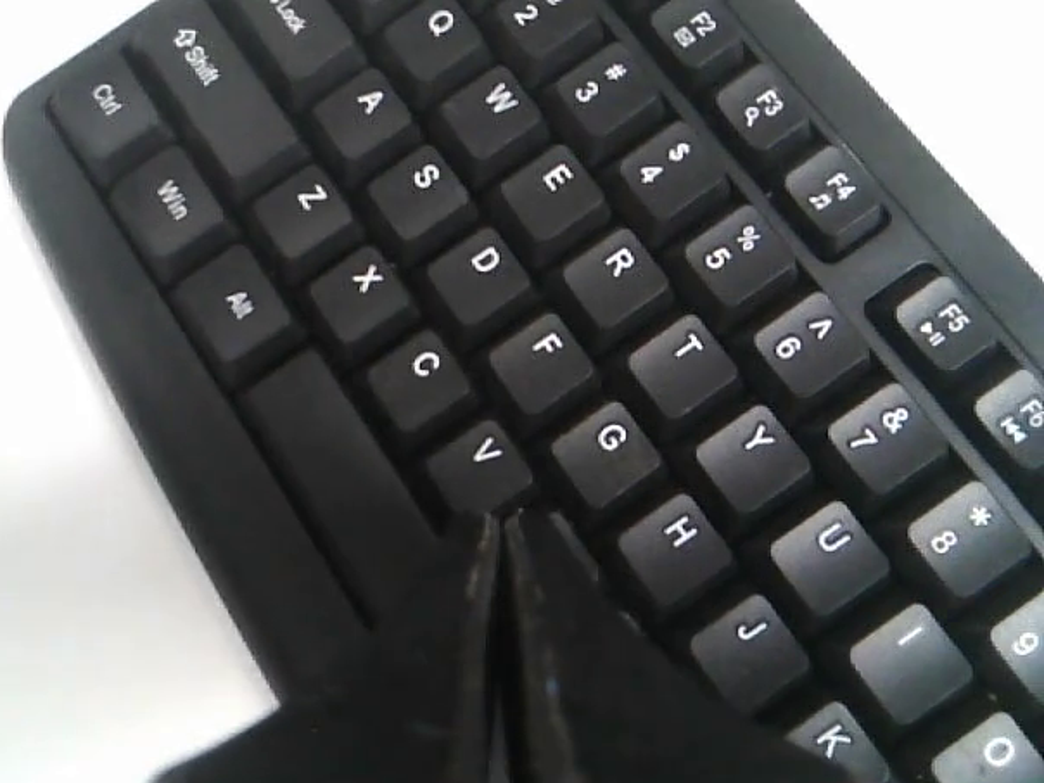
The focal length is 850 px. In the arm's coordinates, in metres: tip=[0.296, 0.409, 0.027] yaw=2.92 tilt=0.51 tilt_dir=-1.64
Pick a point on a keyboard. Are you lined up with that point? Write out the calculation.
Keyboard: at (408, 263)
Going straight down, the gripper lands at: (506, 603)
Error right in the image ≈ -0.018 m
Error up in the image ≈ 0.058 m
Image right, in the arm's axes = (cos(yaw), sin(yaw)) = (cos(2.92), sin(2.92)) = (-0.976, 0.220)
Image up, in the arm's axes = (-sin(yaw), cos(yaw)) = (-0.220, -0.976)
Move = error right * image right + error up * image up = -0.018 * (-0.976, 0.220) + 0.058 * (-0.220, -0.976) = (0.005, -0.061) m
Target = tip + move = (0.296, 0.409) + (0.005, -0.061) = (0.301, 0.348) m
Distance to move = sqrt(0.005^2 + (-0.061)^2) = 0.061 m
Lined up (within 0.02 m)? 0.061 >= 0.02, so no
